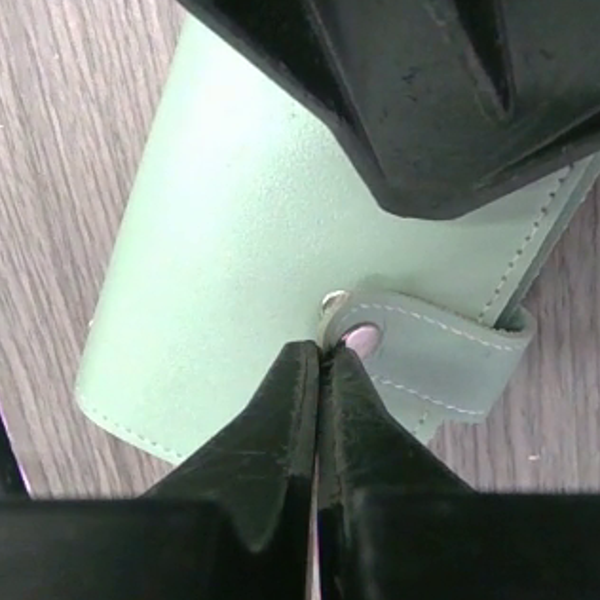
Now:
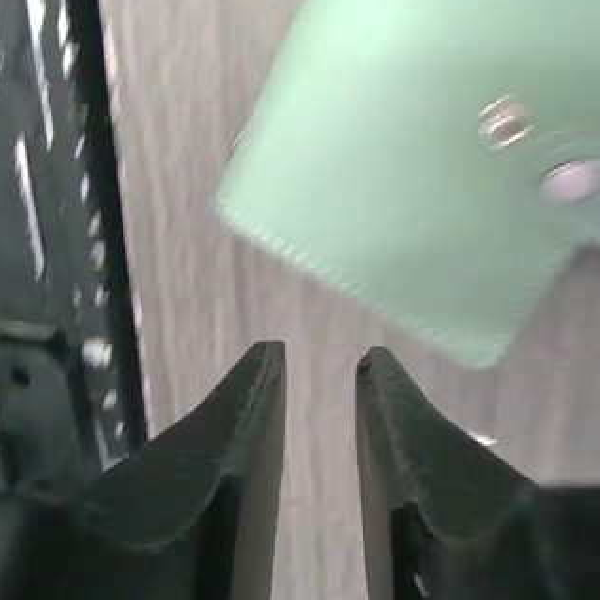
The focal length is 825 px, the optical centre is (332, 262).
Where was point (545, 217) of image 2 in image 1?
[381, 376]
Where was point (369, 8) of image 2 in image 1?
[155, 186]
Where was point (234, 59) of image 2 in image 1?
[60, 230]
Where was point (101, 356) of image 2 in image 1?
hidden
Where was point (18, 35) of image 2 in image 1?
out of view
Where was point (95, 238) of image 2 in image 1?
out of view
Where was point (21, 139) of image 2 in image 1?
out of view
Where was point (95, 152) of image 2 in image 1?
out of view
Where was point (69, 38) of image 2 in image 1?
out of view
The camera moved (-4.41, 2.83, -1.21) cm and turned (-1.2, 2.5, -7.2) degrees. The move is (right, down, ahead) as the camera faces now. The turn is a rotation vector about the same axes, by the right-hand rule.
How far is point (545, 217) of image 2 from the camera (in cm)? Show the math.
In image 1: (381, 376)
Lens distortion: small
With the camera's turn undone = (381, 376) rotated by (1.2, -2.5, 7.2) degrees = (331, 361)
Disparity in x = 331 − 545 = -214 px
Pixels from centre = 331 − 332 = -1 px
Depth = (focal length × move right − pixels from centre × move ahead) / disparity = (825 × (-4.41) − (-1) × (-1.21)) / (-214) = (-3638.25 − 1.21) / (-214) = -3639.46 / (-214) = 17.0 cm
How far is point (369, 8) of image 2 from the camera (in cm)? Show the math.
In image 1: (155, 186)
Lens distortion: small
With the camera's turn undone = (155, 186) rotated by (1.2, -2.5, 7.2) degrees = (129, 144)
Disparity in x = 129 − 369 = -240 px
Pixels from centre = 129 − 332 = -203 px
Depth = (focal length × move right − pixels from centre × move ahead) / disparity = (825 × (-4.41) − (-203) × (-1.21)) / (-240) = (-3638.25 − 245.63) / (-240) = -3883.88 / (-240) = 16.2 cm
